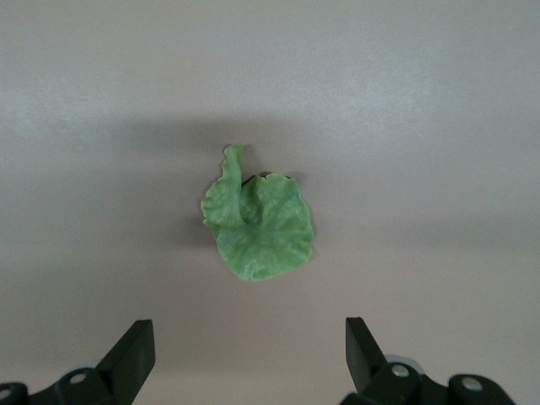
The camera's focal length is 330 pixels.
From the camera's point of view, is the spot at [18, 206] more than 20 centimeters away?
yes

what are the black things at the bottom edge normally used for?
gripping and picking things up

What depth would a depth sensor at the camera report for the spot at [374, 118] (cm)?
29.3 centimeters

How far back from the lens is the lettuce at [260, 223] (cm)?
31.2 centimeters

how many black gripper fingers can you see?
there are two black gripper fingers.

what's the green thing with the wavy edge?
a leaf, maybe lettuce

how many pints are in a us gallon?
there are 8 pints in a us gallon.

